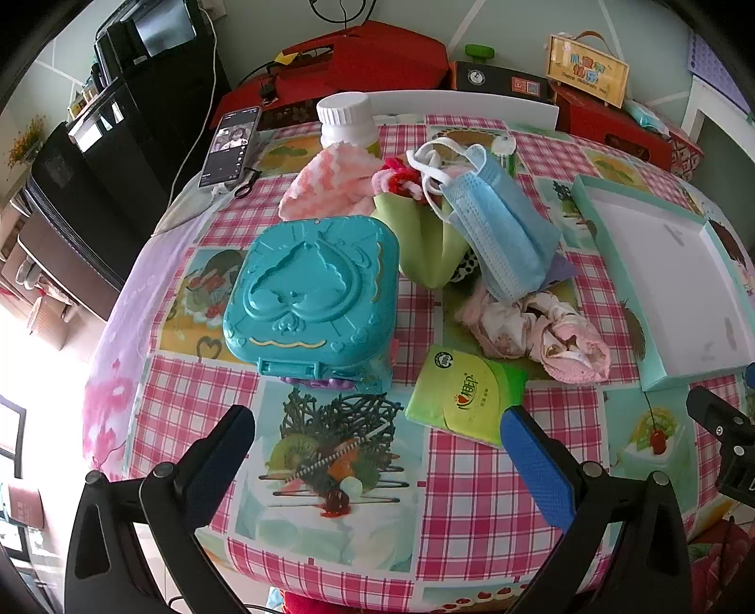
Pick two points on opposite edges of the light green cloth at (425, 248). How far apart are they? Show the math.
Real size ≈ 6.4 cm
Edges: (375, 205), (454, 272)
Apparent size = √((454 - 375)² + (272 - 205)²) = 104 px
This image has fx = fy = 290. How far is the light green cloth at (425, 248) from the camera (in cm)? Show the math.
Distance from the camera = focal length × real size / apparent size = 290 × 6.4 / 104 = 17.8 cm
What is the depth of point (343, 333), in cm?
10.8
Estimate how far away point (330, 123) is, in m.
0.208
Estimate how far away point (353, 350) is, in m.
0.106
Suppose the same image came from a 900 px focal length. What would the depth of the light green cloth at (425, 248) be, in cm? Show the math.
Distance from the camera = focal length × real size / apparent size = 900 × 6.4 / 104 = 55.4 cm
